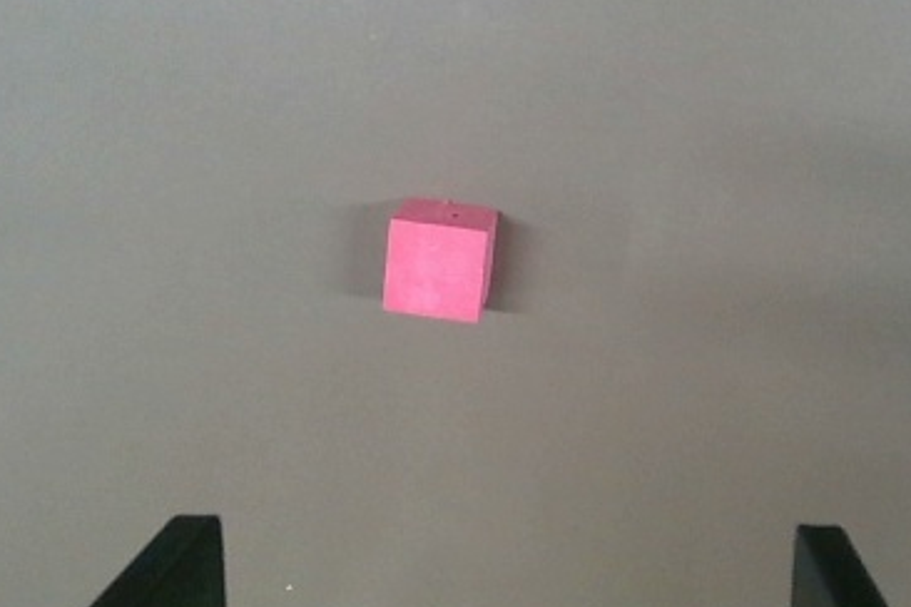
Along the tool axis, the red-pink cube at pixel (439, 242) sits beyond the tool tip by 41.8 centimetres.
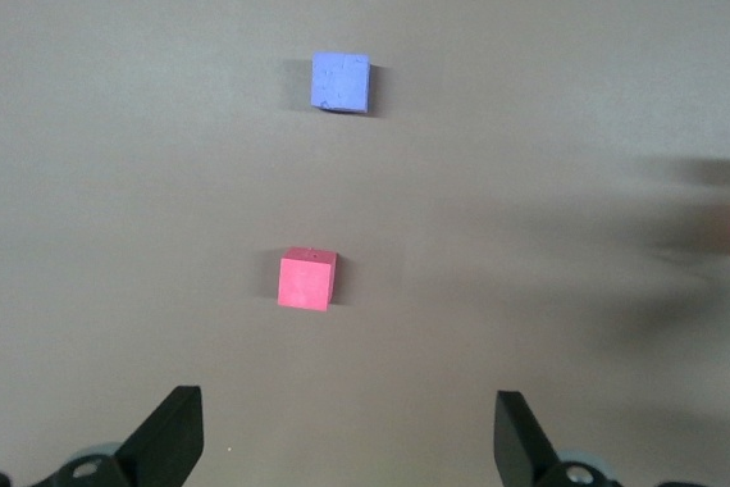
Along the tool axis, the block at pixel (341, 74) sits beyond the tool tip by 40.0 centimetres.
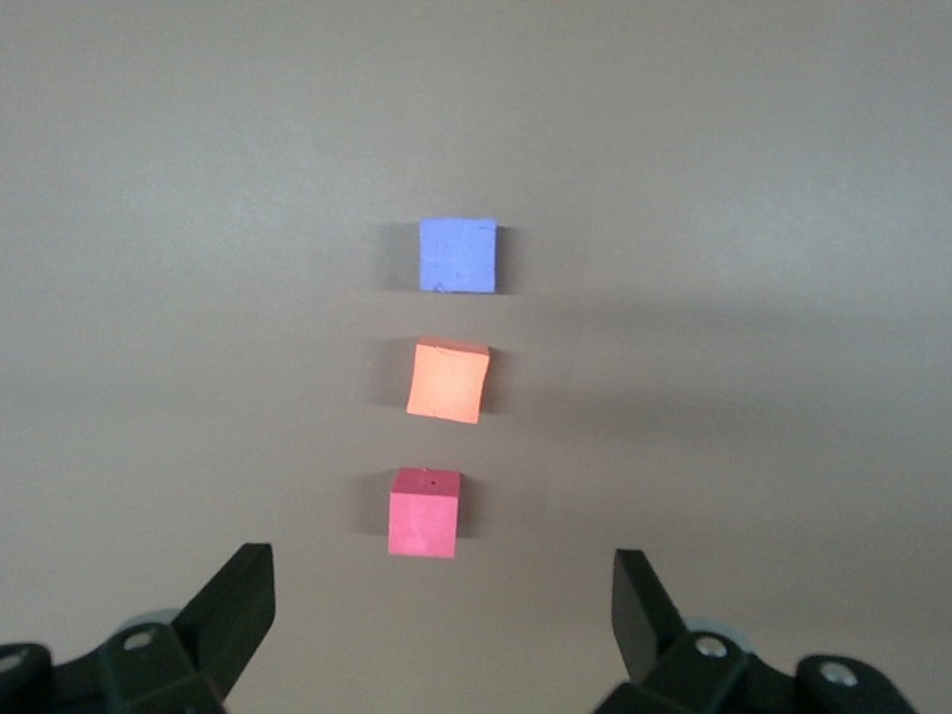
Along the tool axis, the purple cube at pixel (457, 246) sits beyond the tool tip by 31.7 centimetres.
